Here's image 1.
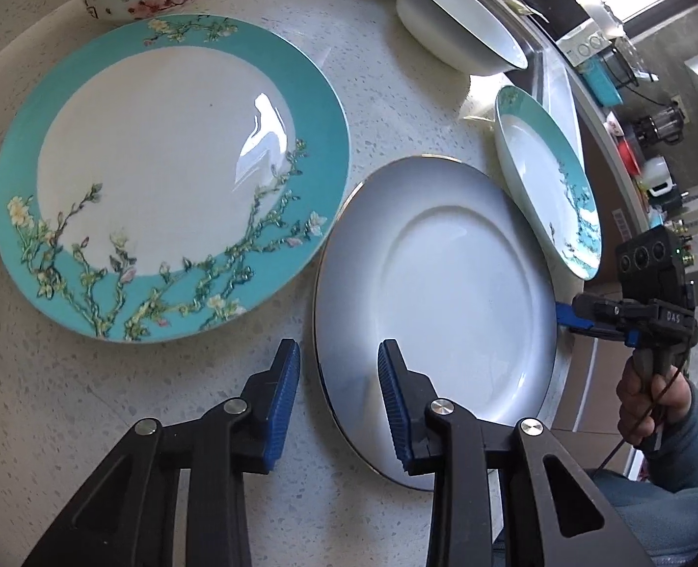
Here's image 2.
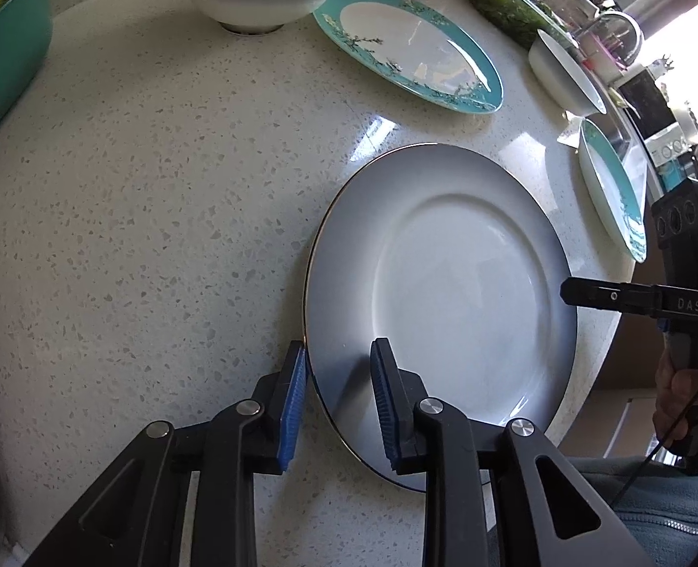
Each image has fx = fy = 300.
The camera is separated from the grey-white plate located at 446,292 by 16 centimeters.
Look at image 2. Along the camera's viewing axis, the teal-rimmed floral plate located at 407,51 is 19 centimeters out.
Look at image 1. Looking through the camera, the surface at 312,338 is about 13 centimeters away.
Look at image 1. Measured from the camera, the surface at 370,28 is 19 centimeters away.
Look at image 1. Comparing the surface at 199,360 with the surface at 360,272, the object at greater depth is the surface at 360,272.
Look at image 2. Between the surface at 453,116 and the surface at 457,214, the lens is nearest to the surface at 457,214.
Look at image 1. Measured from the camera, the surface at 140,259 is 10 centimeters away.
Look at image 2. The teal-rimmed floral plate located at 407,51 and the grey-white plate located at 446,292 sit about 20 centimeters from each other.
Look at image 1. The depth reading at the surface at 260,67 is 13 centimeters.
